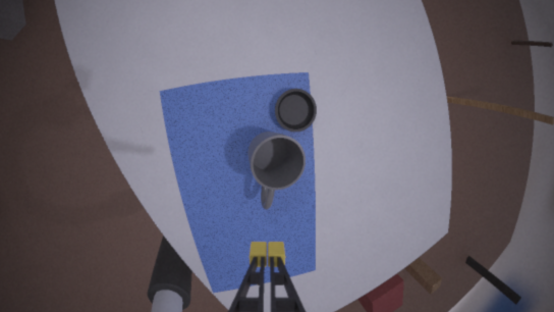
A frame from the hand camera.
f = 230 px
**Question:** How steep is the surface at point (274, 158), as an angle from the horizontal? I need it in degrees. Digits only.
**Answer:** 0

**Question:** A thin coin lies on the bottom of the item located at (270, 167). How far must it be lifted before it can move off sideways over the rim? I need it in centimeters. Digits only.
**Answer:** 6

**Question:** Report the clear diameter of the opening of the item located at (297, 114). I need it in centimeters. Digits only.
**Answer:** 6

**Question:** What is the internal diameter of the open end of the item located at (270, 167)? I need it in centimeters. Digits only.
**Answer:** 7

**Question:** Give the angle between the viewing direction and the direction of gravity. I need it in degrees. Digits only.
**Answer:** 21

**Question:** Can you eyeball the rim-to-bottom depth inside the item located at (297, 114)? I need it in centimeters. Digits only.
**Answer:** 1

